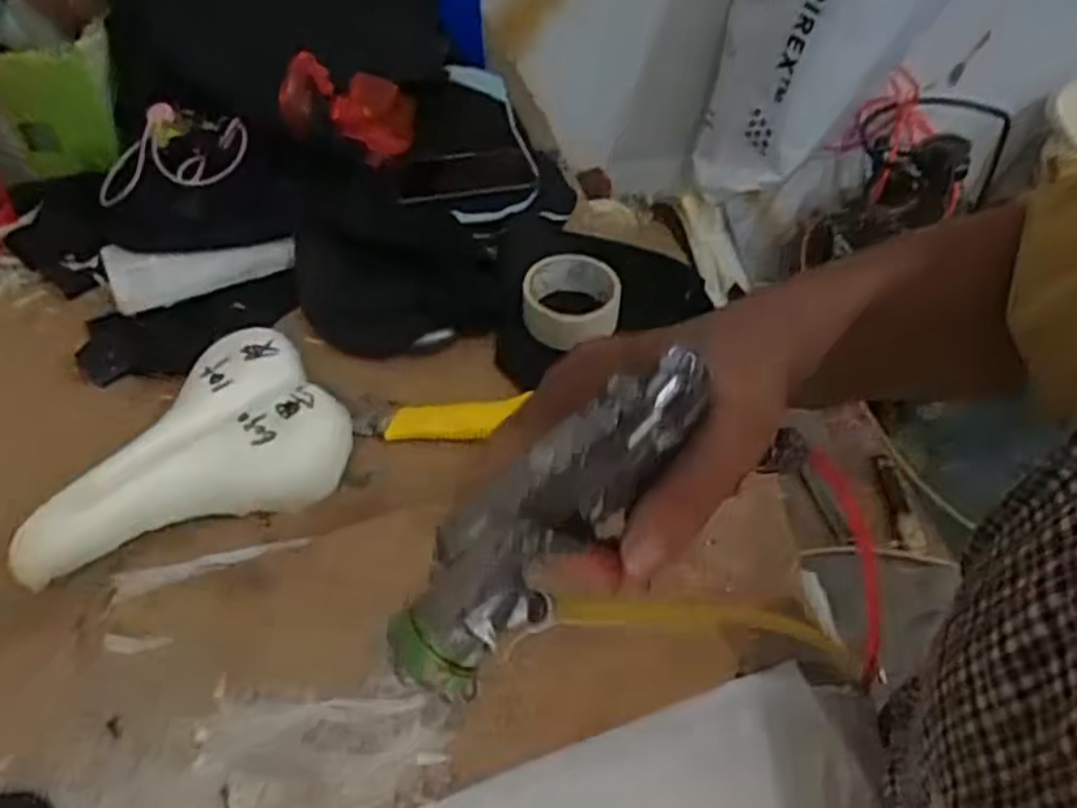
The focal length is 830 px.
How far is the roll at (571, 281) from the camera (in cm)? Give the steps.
Endpoints: (521, 301), (620, 301)
Actual size ≈ 9.6 cm
Size in the image = 620 − 521 = 99 px
Depth = focal length × actual size ÷ size in the image = 830 × 9.6 ÷ 99 = 80.5 cm
